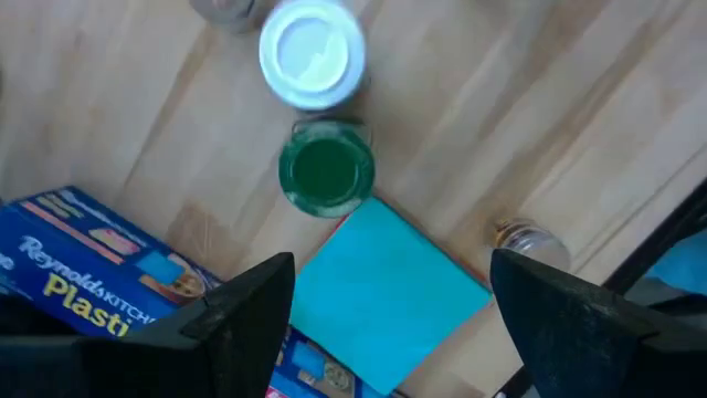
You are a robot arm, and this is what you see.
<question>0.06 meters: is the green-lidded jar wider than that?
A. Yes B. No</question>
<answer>B</answer>
